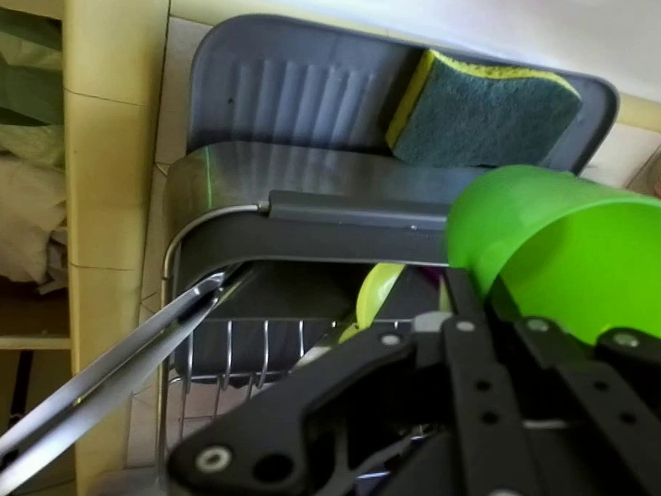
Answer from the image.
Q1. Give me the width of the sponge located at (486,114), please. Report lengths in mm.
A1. 69 mm

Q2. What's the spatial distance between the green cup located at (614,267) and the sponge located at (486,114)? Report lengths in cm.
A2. 18 cm

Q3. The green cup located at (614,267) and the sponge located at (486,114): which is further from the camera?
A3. The sponge

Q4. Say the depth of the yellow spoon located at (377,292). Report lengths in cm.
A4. 30 cm

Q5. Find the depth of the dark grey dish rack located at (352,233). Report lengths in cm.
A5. 30 cm

